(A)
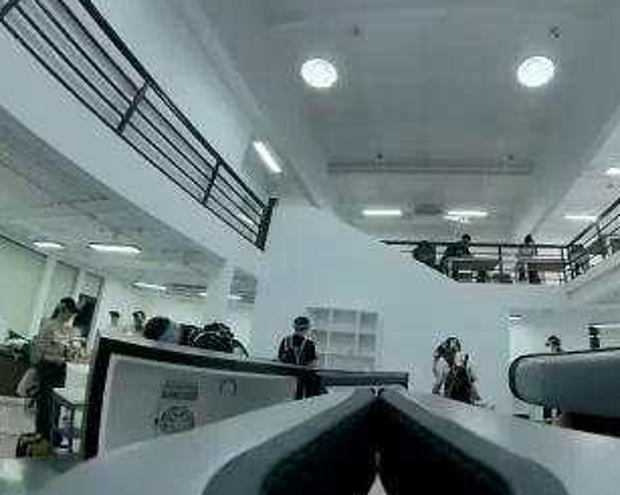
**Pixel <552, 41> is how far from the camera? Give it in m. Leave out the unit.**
2.71

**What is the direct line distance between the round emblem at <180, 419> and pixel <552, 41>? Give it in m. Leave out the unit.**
5.06

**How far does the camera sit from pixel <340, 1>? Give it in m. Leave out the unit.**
3.23

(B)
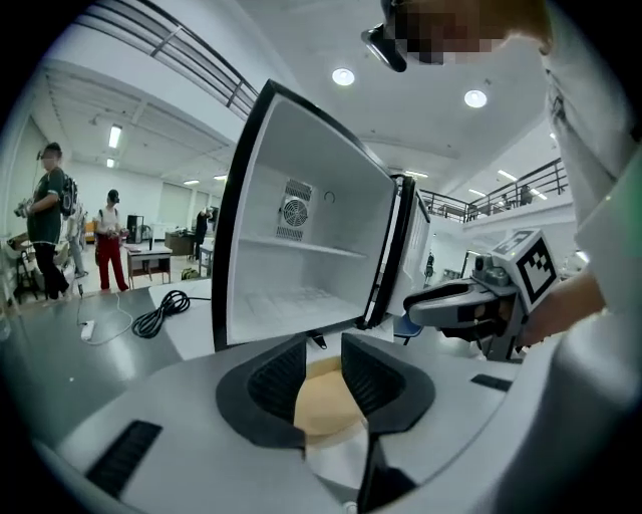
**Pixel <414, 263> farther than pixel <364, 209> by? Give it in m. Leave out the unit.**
0.11

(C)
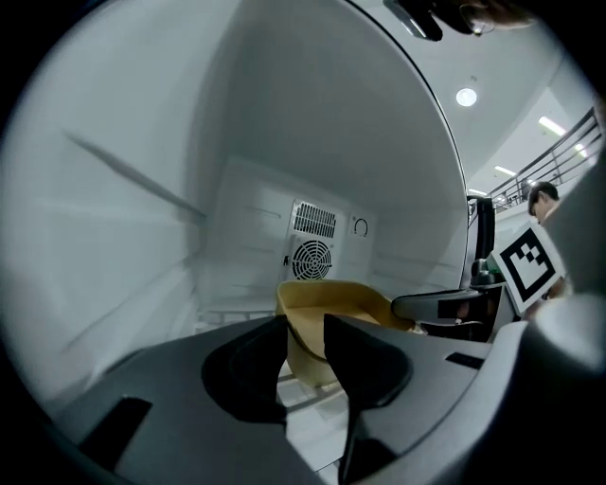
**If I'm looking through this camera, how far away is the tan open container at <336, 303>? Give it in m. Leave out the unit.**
0.17

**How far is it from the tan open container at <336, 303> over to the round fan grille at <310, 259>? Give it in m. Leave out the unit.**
0.10

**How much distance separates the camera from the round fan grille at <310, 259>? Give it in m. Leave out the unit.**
0.25

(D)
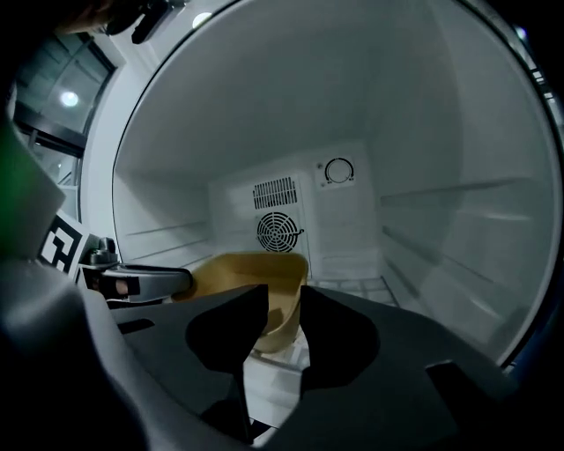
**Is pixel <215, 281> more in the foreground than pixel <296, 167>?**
yes

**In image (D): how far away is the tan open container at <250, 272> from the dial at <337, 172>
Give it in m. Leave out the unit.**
0.20

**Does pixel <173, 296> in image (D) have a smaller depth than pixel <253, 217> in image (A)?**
yes

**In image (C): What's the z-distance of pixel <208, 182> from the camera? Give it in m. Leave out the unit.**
0.12

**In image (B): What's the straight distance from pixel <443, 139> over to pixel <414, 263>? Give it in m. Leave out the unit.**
5.68

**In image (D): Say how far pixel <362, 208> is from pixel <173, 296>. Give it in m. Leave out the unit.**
0.29

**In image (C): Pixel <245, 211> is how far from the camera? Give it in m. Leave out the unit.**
0.20

